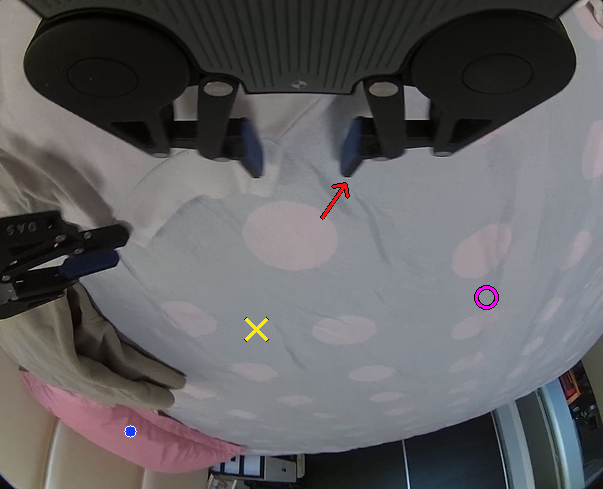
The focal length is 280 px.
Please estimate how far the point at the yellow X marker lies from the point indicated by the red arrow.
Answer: 201 millimeters
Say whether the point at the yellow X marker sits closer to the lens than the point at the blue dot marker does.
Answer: yes
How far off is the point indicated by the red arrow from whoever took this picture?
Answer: 191 millimeters
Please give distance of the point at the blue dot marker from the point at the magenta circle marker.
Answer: 886 millimeters
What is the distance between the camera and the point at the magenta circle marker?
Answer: 277 millimeters
